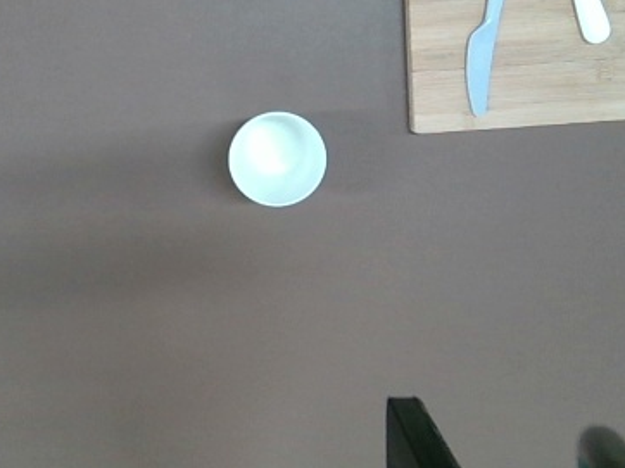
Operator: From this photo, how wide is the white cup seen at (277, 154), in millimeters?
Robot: 78 millimeters
